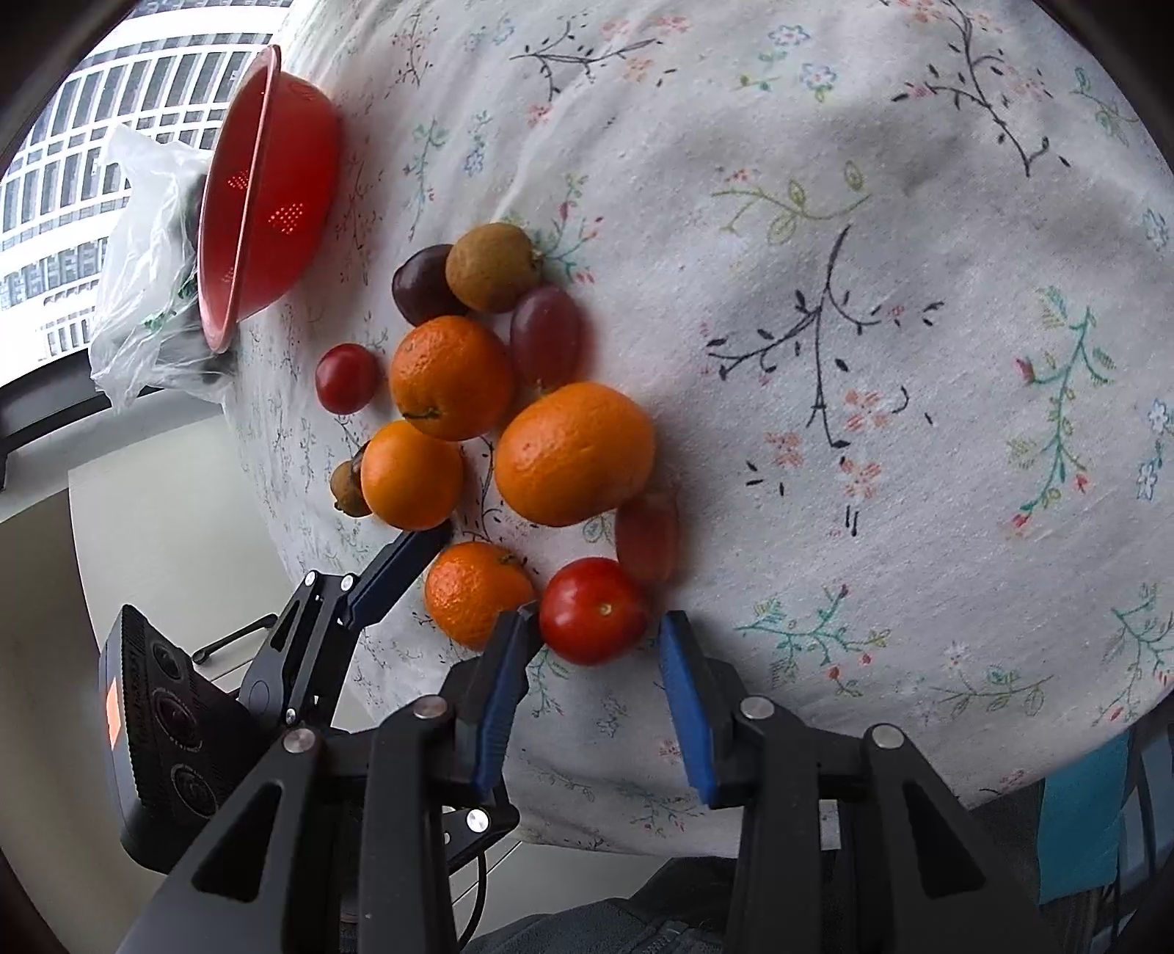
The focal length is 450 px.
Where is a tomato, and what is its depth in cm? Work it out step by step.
Location: (593, 614)
Opposite edges: (550, 647), (629, 577)
Apparent span = √((629 - 550)² + (647 - 577)²) = 106 px
True span ≈ 3.0 cm
Distance from the camera = focal length · true span / apparent span = 450 · 3.0 / 106 = 12.7 cm
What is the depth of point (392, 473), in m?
0.142
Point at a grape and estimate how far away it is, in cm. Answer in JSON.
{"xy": [548, 319], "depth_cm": 10.6}
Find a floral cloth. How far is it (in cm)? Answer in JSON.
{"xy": [862, 246], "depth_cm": 6.8}
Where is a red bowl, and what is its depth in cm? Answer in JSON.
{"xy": [271, 187], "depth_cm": 12.3}
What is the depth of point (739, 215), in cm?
7.9
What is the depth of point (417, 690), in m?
0.276
